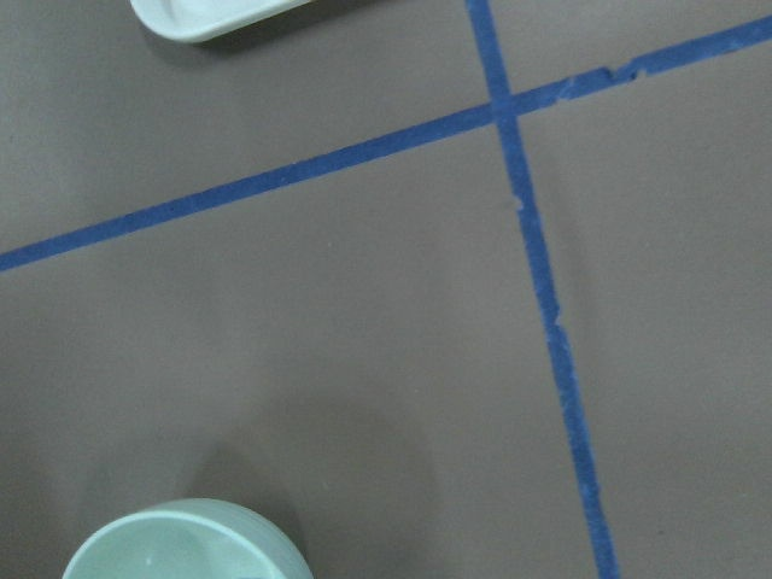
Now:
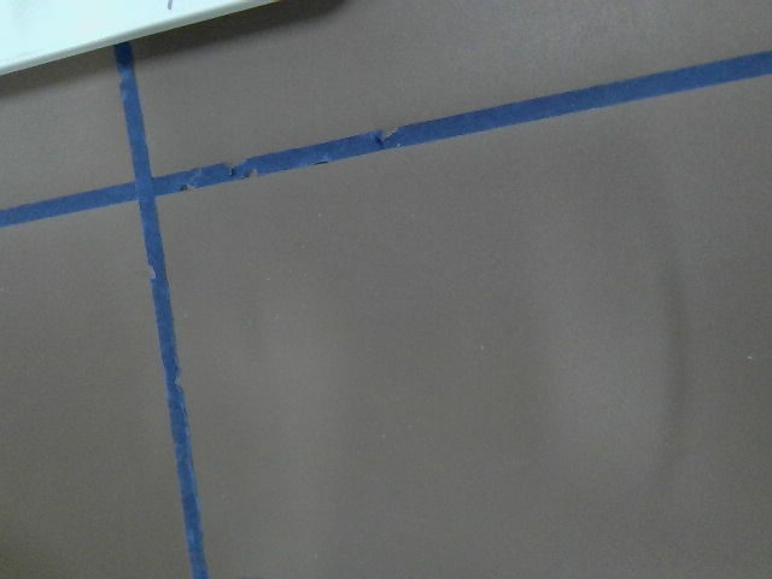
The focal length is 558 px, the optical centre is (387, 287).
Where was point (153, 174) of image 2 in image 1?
[514, 90]
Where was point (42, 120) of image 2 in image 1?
[367, 46]
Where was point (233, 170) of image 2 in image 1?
[616, 74]
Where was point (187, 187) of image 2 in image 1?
[557, 100]
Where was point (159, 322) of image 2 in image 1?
[532, 257]
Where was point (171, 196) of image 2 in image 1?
[538, 112]
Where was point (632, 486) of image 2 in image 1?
out of view
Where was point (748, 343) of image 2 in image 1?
out of view
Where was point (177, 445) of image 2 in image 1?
[564, 390]
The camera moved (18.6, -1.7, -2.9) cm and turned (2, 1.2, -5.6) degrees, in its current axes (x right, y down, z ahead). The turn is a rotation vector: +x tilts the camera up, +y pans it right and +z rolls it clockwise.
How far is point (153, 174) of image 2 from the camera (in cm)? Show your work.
Match in image 1: (514, 90)
Lens distortion: small
Corrected for the turn = (514, 90) rotated by (-2, -1.2, 5.6) degrees = (518, 125)
Parallax in x = 518 - 153 = 365 px
Pixels from centre = 518 - 387 = 131 px
Depth = (focal length * move right - pixels from centre * move ahead) / parallax = (558 * 18.6 - 131 * (-2.9)) / 365 = (10378.8 - (-379.9)) / 365 = 10758.7 / 365 = 29.5 cm
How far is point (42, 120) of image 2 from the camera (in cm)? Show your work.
Match in image 1: (367, 46)
Lens distortion: small
Corrected for the turn = (367, 46) rotated by (-2, -1.2, 5.6) degrees = (378, 67)
Parallax in x = 378 - 42 = 336 px
Pixels from centre = 378 - 387 = -9 px
Depth = (focal length * move right - pixels from centre * move ahead) / parallax = (558 * 18.6 - (-9) * (-2.9)) / 336 = (10378.8 - 26.1) / 336 = 10352.7 / 336 = 30.8 cm
